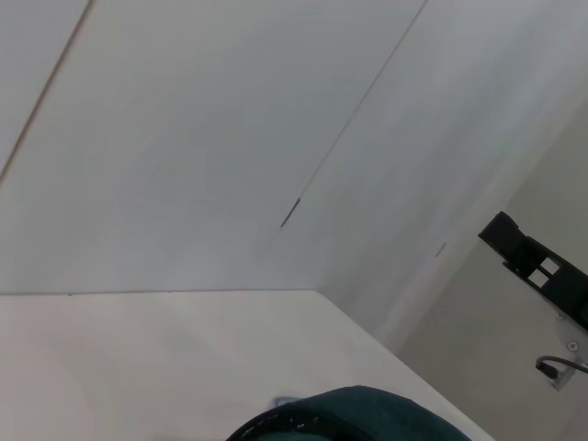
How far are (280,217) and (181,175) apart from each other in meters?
0.208

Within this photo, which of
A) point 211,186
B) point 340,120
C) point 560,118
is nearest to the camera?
point 211,186

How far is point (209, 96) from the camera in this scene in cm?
47.4

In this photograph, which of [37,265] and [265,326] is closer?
[37,265]

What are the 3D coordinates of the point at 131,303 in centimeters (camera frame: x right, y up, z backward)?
(-15.3, -7.9, -55.2)

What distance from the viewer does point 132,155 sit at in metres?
0.451

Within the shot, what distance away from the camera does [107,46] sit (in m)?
0.375

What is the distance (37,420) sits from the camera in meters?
0.367

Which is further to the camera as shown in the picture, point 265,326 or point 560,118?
point 560,118

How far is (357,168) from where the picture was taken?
769mm

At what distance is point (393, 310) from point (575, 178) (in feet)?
2.096

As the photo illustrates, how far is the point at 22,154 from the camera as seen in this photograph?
1.235ft

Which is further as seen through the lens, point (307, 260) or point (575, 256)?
point (575, 256)

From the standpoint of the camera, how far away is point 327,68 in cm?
57.7

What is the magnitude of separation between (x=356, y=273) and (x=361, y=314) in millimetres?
224

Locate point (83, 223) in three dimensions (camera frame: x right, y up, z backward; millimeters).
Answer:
(-166, -1, -457)

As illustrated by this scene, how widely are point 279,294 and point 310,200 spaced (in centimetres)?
16.8

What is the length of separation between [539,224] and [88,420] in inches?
57.69

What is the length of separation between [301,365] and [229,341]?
10.5 centimetres

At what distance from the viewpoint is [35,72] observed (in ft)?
1.140

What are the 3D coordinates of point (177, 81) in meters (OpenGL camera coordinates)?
(-0.086, 0.111, -0.439)

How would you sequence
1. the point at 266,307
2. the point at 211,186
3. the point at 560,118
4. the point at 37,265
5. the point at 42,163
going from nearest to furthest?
the point at 42,163
the point at 37,265
the point at 211,186
the point at 266,307
the point at 560,118

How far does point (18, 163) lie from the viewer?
1.238ft
